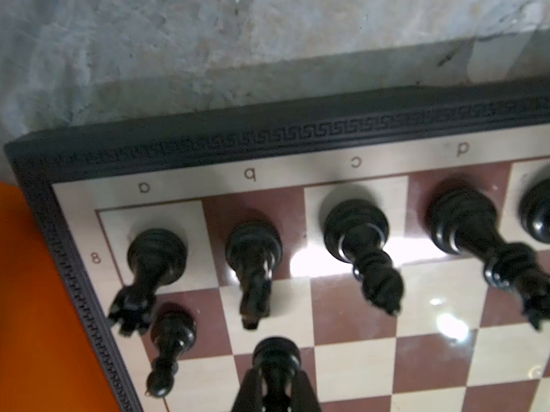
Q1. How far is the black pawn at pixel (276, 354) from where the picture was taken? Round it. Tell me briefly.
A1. Estimated at 10 cm.

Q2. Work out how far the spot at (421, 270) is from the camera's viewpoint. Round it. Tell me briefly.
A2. Around 11 cm.

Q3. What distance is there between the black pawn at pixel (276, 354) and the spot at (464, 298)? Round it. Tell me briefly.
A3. That's roughly 7 cm.

